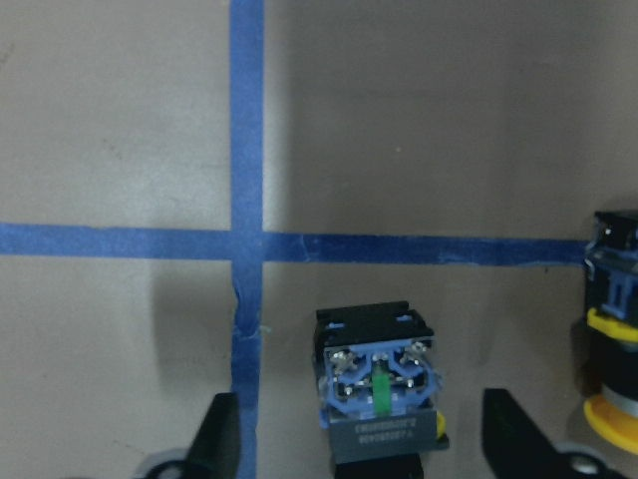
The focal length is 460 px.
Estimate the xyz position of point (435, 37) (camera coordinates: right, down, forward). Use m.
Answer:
(0.035, -0.062, 0.141)

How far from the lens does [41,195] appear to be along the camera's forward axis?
5.48 inches

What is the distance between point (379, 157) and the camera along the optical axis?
14.8cm

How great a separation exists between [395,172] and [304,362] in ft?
0.24

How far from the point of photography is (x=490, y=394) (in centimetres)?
14.3

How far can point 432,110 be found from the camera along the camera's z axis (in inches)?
5.76

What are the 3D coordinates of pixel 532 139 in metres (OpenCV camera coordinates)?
(0.070, -0.034, 0.152)

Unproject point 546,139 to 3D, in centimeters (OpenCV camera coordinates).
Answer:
(7.4, -3.4, 15.3)

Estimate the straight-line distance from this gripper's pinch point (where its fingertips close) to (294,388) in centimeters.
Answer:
2.3

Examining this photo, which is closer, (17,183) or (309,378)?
(17,183)

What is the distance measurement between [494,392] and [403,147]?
0.269ft

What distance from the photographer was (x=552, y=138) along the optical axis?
15.3 cm

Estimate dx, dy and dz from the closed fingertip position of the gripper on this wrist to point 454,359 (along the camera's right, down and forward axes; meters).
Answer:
(0.036, -0.014, 0.010)

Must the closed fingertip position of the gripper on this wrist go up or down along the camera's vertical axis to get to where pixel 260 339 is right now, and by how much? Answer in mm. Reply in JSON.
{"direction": "up", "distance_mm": 23}

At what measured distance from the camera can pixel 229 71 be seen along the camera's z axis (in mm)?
137

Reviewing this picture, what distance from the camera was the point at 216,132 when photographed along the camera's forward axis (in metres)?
0.14

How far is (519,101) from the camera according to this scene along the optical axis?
14.9cm

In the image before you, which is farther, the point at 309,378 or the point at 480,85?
the point at 309,378

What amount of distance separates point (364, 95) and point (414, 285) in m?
0.07

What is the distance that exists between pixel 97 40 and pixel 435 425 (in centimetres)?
15.0

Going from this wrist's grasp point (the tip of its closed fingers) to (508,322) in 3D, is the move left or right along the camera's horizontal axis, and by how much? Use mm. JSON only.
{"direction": "right", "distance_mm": 56}

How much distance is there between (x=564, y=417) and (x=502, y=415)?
0.07 m

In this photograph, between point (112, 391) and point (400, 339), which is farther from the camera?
point (112, 391)

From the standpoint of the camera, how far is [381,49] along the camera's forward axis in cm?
14.0

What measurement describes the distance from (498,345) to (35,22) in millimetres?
181
